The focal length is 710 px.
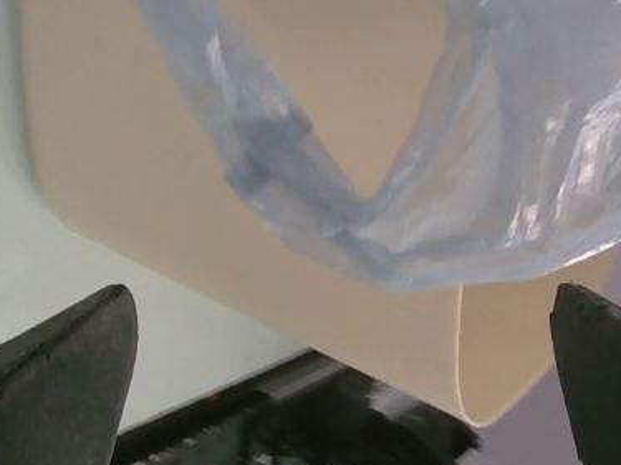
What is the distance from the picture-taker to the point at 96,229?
1.185 feet

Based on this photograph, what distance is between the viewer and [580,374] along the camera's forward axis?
12.8 cm

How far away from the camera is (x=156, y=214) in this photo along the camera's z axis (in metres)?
0.32

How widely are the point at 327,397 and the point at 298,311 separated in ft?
1.36

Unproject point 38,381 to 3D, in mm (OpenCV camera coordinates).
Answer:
(-39, 21, 104)

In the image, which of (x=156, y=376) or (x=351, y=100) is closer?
(x=351, y=100)

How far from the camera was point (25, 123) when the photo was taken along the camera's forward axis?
381mm

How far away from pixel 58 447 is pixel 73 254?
13.00 inches

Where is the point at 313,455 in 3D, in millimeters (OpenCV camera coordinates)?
(4, 203, 654)

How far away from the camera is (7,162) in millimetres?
379

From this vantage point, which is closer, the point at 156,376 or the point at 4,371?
the point at 4,371

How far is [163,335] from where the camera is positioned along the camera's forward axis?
1.657ft

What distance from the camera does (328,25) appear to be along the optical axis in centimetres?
22.8

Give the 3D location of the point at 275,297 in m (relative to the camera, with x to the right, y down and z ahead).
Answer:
(-0.013, 0.025, 0.278)

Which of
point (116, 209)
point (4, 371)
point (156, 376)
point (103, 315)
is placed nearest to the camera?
point (4, 371)

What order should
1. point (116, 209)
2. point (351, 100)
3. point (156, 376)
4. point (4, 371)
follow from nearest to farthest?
point (4, 371) → point (351, 100) → point (116, 209) → point (156, 376)

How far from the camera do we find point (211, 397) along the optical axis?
22.41 inches

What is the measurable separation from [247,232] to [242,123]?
11.3 cm

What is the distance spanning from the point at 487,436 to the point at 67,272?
67.4 centimetres

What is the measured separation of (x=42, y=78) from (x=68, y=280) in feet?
0.43

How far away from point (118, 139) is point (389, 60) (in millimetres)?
151

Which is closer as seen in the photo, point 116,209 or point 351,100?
point 351,100

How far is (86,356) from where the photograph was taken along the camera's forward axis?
0.12 metres
